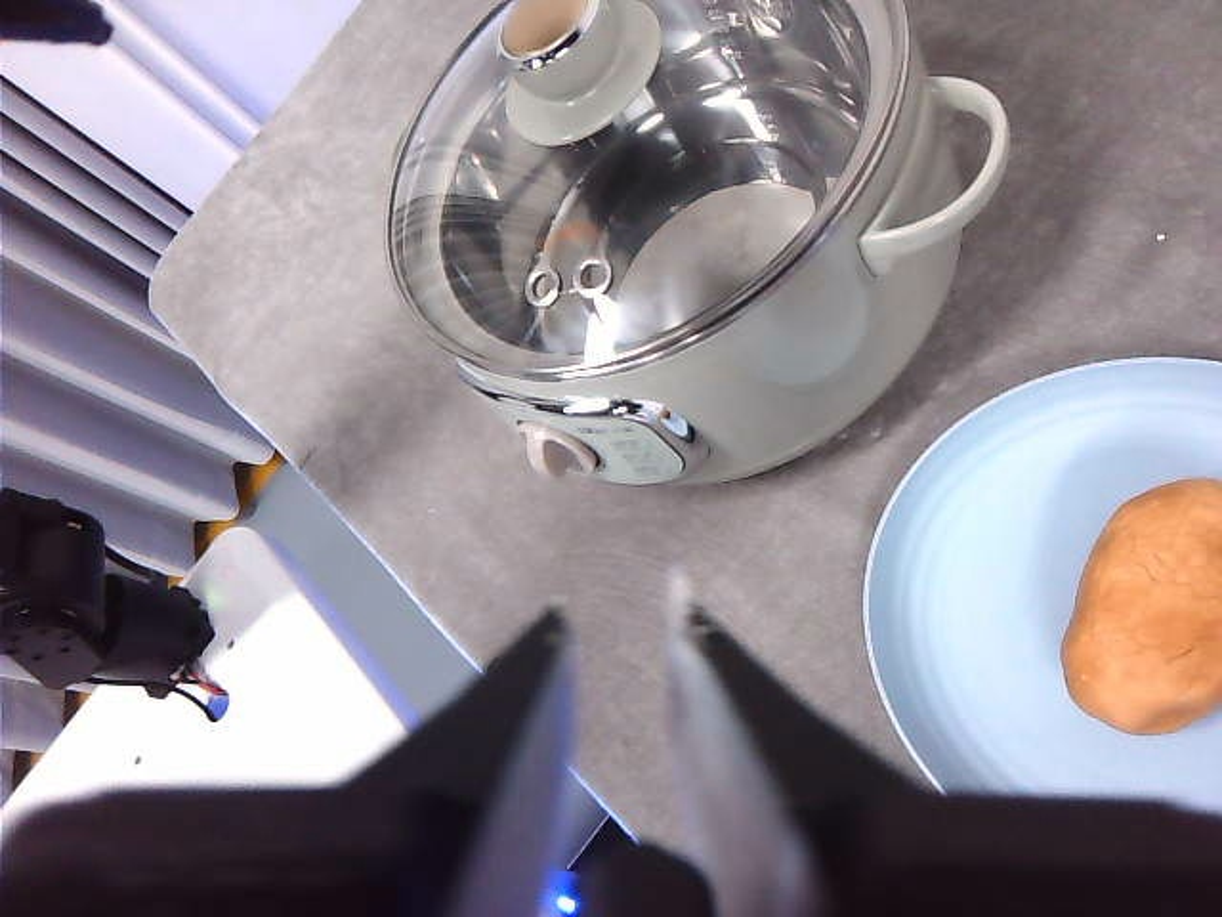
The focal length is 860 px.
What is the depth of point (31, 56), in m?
1.012
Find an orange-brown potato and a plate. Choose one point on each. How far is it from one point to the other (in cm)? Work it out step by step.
Orange-brown potato: at (1142, 639), depth ≈ 27.8 cm
Plate: at (990, 526), depth ≈ 36.4 cm
Offset in the image plane ≈ 3.2 cm
Depth offset = 36.4 - 27.8 = 8.6 cm
Distance = √(offset in the image plane² + depth offset²) = √(3.2² + 8.6²) = 9.2 cm
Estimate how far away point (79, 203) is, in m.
1.160
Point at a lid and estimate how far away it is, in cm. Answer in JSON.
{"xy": [617, 163], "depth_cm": 47.2}
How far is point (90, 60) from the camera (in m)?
1.049
